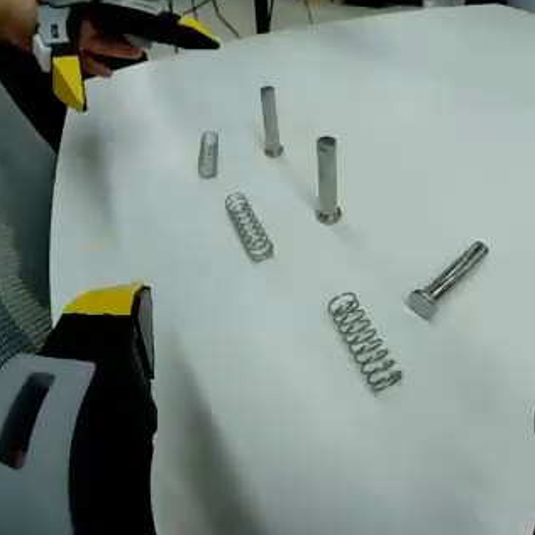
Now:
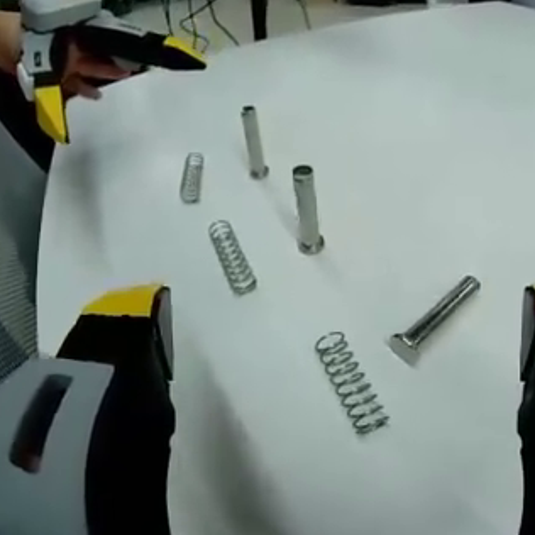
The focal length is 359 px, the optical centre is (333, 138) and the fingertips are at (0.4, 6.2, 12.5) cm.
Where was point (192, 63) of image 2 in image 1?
[206, 43]
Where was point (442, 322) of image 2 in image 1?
[456, 282]
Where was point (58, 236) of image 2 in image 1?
[71, 208]
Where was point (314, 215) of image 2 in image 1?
[333, 186]
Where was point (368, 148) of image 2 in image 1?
[378, 130]
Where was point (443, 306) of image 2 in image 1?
[456, 269]
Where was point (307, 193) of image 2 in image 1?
[329, 163]
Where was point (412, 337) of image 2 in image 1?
[430, 293]
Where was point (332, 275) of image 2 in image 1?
[350, 241]
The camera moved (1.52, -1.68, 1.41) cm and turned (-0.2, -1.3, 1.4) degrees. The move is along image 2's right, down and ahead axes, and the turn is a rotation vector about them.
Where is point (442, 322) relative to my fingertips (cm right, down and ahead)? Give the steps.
Same point in image 1: (456, 282)
Lens distortion: too large to triangulate
Depth ≈ 16.2 cm
Right of the camera ≈ 5.6 cm
Down from the camera ≈ 9.5 cm
From the fingertips = (right, down, depth) − fingertips = (5.6, 9.5, 16.2) − (0.4, 6.2, 12.5) = (5.2, 3.3, 3.7) cm
Between the fingers? no
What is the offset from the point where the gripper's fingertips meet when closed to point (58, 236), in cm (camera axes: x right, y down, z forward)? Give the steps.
Same point in image 1: (71, 208)
Lens distortion: too large to triangulate
Depth ≈ 22.2 cm
Right of the camera ≈ -22.5 cm
Down from the camera ≈ 8.0 cm
From the fingertips = (right, down, depth) − fingertips = (-22.5, 8.0, 22.2) − (0.4, 6.2, 12.5) = (-22.9, 1.8, 9.7) cm
Between the fingers? no
